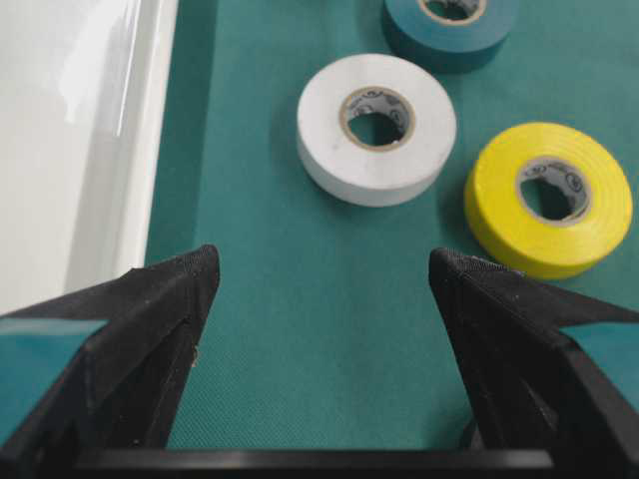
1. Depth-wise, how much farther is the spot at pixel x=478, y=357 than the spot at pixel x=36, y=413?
~4.5 cm
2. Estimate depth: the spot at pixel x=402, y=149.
~28.2 cm
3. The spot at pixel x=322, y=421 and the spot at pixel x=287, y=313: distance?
~4.8 cm
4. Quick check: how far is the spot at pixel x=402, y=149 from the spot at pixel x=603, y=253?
~9.9 cm
